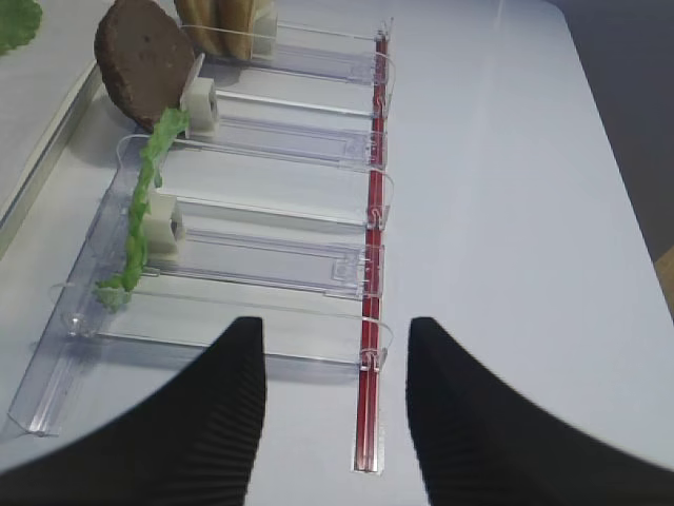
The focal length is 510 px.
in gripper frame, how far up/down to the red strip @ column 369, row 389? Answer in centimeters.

down by 12.1 cm

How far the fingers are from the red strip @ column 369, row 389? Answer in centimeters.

18.3 cm

